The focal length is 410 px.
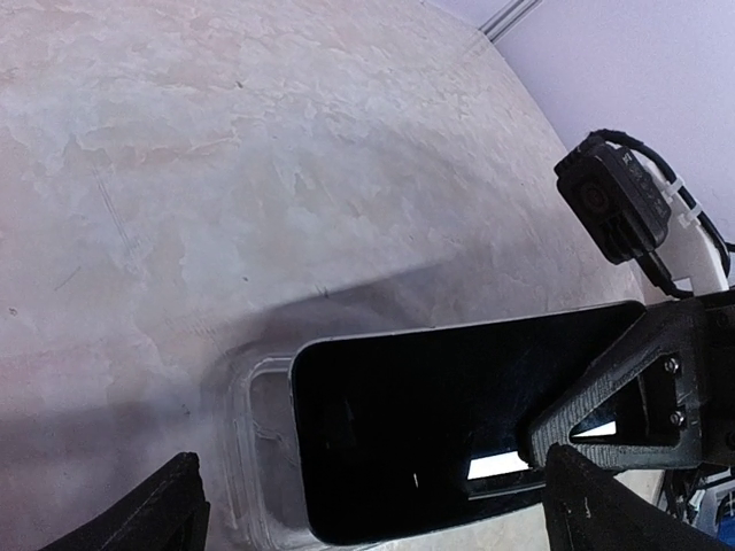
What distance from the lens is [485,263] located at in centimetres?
26.7

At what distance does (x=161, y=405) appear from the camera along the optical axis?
0.116m

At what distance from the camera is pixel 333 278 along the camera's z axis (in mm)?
183

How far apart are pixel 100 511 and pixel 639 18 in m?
0.843

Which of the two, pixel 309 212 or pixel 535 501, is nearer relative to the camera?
pixel 535 501

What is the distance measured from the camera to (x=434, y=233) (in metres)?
0.245

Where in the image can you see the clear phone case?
[255,450]

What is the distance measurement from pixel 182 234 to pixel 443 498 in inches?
5.30

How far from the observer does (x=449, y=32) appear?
0.490 metres

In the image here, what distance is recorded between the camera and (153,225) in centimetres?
14.0

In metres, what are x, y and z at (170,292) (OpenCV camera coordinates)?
(-0.072, 0.006, 0.135)

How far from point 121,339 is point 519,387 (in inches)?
5.31

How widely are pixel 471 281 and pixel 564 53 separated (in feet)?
2.030

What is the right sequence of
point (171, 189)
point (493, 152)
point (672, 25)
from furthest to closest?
point (672, 25) > point (493, 152) > point (171, 189)

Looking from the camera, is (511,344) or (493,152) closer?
(511,344)

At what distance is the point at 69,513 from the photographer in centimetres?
8.2

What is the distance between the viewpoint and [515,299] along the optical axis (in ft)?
0.891

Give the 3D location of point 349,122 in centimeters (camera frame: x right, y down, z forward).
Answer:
(-1.2, -9.7, 24.4)
